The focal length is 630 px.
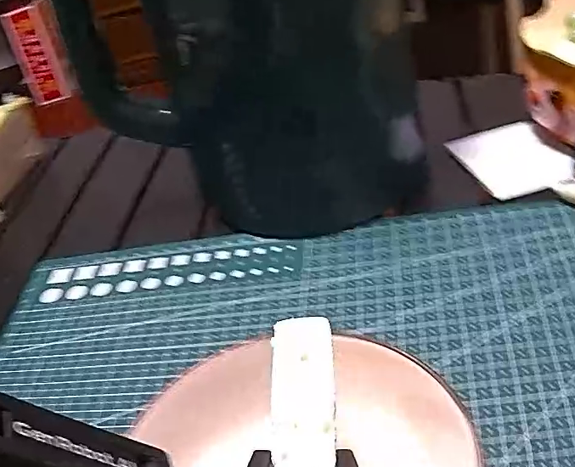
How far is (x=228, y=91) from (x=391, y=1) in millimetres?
104

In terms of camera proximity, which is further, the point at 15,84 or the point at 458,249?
the point at 15,84

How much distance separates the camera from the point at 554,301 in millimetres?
294

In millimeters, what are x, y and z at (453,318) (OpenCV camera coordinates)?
(81, 41, 300)

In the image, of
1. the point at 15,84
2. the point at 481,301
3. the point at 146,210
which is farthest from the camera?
the point at 15,84

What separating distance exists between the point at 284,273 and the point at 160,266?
0.083m

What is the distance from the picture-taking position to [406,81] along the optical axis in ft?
1.196

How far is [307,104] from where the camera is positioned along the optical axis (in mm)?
338

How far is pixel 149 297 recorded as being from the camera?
0.365 m

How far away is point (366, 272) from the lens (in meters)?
0.341

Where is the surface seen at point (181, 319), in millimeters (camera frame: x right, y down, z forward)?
(-59, 47, 343)

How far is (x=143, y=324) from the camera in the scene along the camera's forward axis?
1.137ft

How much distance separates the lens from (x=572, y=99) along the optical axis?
0.363 meters

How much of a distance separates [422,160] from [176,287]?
0.173 metres

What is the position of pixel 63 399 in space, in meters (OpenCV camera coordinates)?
(-0.119, 0.085, 0.311)

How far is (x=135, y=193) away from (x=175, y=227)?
0.070 meters

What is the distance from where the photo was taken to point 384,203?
377 mm

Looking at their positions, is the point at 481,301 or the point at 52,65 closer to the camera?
the point at 481,301

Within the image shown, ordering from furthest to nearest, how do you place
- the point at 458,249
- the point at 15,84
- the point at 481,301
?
the point at 15,84 → the point at 458,249 → the point at 481,301

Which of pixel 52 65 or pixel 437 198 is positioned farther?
pixel 52 65

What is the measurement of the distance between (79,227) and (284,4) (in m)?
0.237

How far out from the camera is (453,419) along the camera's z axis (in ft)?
0.574

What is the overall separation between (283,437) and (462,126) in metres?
0.377
